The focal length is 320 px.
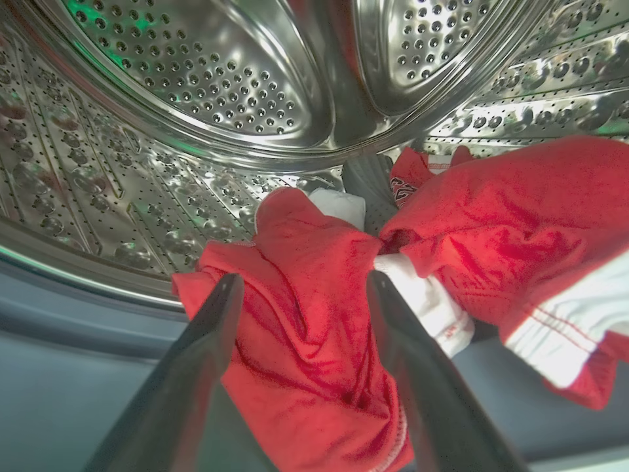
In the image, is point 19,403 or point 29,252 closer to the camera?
point 19,403

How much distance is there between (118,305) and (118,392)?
4.6 cm

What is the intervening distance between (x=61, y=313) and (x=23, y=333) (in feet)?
0.06

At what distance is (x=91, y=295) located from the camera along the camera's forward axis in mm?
155

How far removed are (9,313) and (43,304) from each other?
0.047ft

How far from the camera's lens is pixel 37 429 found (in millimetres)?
109

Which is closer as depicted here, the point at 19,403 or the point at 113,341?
the point at 19,403

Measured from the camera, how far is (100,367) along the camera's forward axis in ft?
0.45

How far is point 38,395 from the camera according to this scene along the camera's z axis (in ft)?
0.38

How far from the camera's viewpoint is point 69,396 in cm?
12.3

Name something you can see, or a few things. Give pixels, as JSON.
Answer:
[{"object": "clothes", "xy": [540, 222]}, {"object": "washing machine", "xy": [212, 78]}]

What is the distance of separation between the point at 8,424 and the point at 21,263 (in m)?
0.07

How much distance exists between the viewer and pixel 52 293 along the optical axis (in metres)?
0.14

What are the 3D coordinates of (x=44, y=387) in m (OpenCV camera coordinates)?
(-0.106, 0.060, 0.118)

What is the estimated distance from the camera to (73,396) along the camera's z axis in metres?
0.12

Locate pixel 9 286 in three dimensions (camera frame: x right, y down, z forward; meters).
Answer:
(-0.130, 0.022, 0.127)

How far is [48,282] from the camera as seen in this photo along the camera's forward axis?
0.465ft
